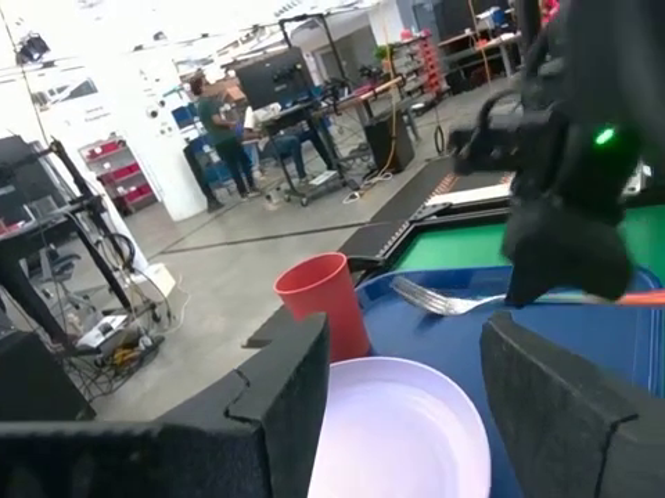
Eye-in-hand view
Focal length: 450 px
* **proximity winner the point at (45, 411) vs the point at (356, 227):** point at (45, 411)
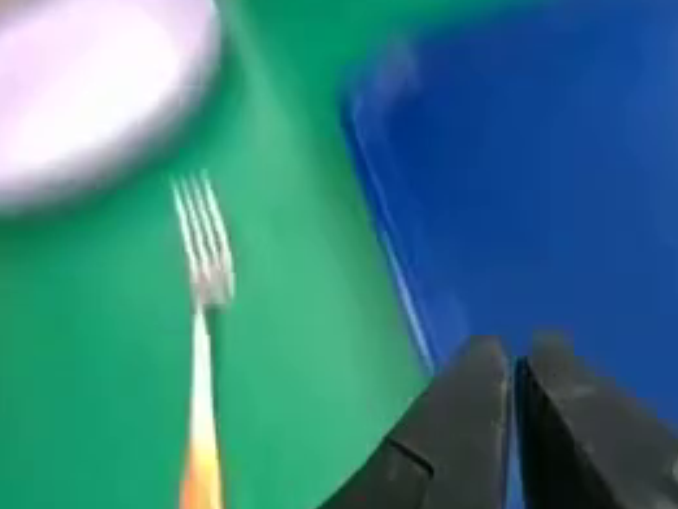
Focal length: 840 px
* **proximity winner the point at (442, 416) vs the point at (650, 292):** point at (442, 416)
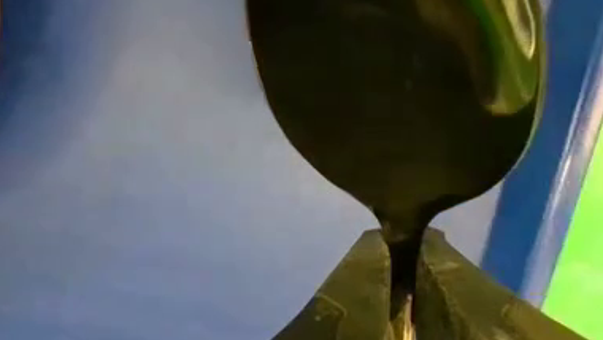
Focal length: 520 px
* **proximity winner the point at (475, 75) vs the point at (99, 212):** point at (475, 75)
